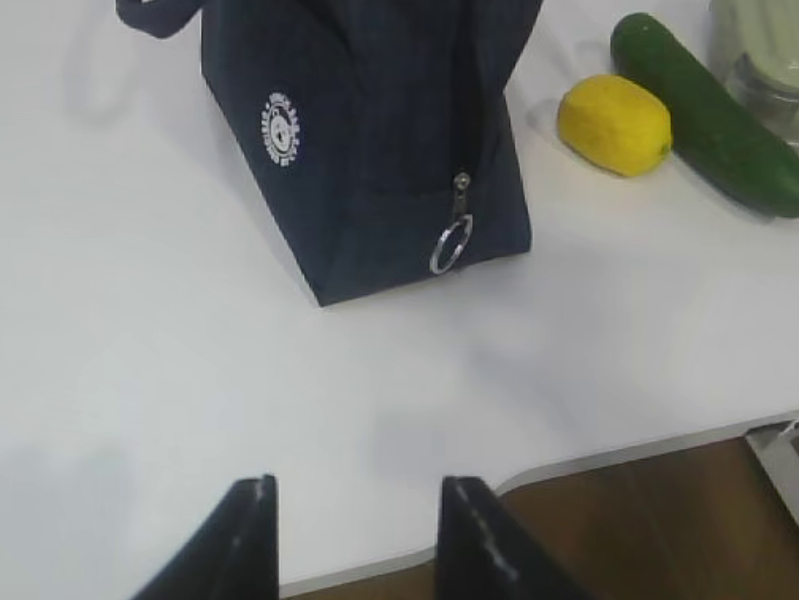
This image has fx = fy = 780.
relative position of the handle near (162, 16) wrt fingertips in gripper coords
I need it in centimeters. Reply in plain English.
To land the fingertips on the handle near (162, 16), translate the gripper 8.1 cm left, 7.6 cm up and 25.7 cm forward.
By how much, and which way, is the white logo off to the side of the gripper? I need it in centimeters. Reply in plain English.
The side-to-side move that centers the gripper on the white logo is 3.3 cm left.
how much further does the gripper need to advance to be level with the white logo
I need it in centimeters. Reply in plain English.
Ignoring sideways offset, the white logo is ahead of the fingertips along the gripper's pointing direction by 27.2 cm.
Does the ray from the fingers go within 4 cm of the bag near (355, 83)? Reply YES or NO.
NO.
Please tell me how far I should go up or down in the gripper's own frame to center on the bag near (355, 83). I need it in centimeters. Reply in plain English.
The up/down move of the end effector in its own frame that lines it up with the bag near (355, 83) is 5.2 cm up.
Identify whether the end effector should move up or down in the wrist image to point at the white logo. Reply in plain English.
For pointing at the white logo, the required shift in the wrist image is up.
